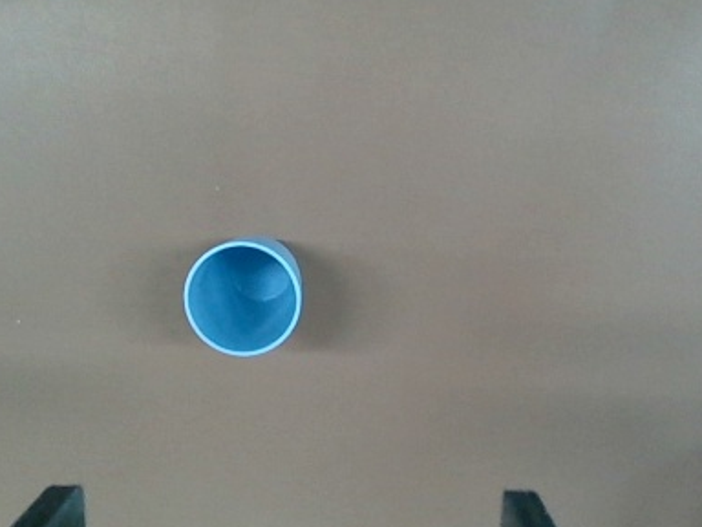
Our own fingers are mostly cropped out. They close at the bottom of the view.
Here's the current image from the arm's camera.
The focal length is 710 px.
Prompt: Is the blue cup near (x=242, y=291) rightward of where the gripper currently is? Return a boolean.
Response: false

Prompt: Is the blue cup near (x=242, y=291) beyond where the jaws end up after a 20 cm advance along their pointing direction? Return a boolean.
Response: true

